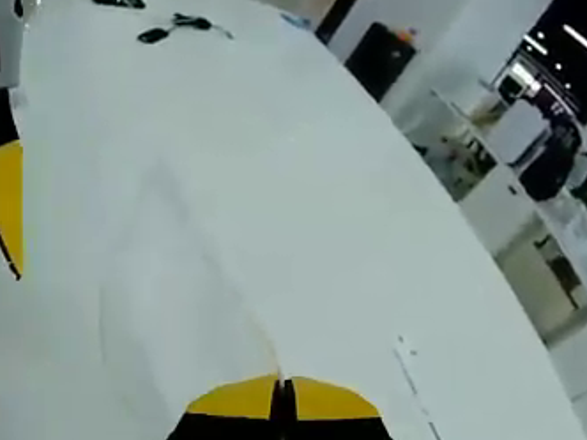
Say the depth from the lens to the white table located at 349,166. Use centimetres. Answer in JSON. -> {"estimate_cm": 86.8}
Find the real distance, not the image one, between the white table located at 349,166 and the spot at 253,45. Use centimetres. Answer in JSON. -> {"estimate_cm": 56.4}
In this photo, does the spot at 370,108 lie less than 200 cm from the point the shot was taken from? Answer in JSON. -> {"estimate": true}
